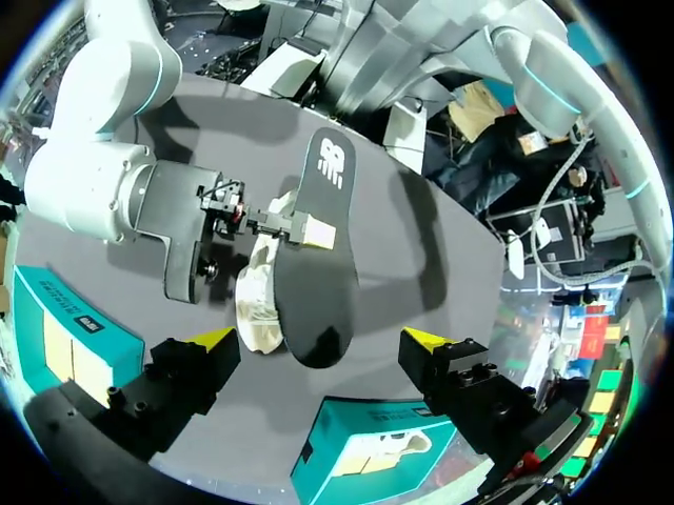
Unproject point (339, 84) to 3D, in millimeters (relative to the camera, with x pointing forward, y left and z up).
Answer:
(655, -40, 617)

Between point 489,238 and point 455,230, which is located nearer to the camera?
point 455,230

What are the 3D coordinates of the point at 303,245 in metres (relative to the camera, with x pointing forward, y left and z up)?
(0.209, 0.023, 0.006)

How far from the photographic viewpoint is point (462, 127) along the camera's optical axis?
1483 mm

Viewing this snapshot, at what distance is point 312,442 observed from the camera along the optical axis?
1.202ft

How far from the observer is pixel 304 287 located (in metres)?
0.208

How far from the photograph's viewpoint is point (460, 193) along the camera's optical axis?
172.1 centimetres

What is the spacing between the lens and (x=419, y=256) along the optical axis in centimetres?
54.1

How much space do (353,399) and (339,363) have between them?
0.363 ft

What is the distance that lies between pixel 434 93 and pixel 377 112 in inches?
16.17

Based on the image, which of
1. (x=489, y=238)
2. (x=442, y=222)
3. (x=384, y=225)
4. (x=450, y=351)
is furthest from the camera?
(x=489, y=238)

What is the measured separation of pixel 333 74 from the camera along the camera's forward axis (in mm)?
642

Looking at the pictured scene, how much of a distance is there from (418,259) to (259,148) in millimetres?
460

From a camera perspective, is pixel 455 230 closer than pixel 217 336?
No

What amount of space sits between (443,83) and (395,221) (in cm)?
91.3

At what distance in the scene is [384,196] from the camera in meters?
0.519

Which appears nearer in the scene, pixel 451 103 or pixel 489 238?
pixel 489 238

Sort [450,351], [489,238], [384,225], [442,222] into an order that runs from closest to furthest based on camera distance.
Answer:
[450,351], [384,225], [442,222], [489,238]

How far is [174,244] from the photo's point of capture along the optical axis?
143 mm

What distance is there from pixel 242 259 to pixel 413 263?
1.299ft

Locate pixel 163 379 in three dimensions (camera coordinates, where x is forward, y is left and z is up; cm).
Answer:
(5.0, 5.5, -4.3)

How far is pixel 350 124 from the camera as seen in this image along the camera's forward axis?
0.826 m

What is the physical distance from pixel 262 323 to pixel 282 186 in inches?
10.49
